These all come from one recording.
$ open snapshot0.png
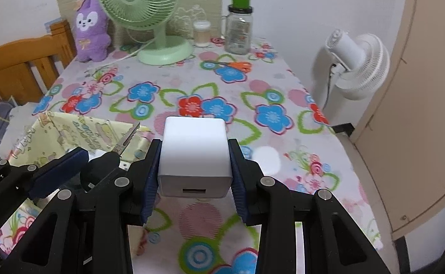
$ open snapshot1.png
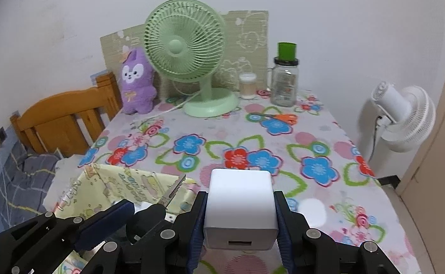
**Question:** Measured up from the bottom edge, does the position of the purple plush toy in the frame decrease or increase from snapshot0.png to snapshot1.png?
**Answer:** Decrease

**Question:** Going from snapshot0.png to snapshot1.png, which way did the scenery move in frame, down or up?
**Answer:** Down

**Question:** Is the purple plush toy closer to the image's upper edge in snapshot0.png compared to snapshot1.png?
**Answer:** Yes

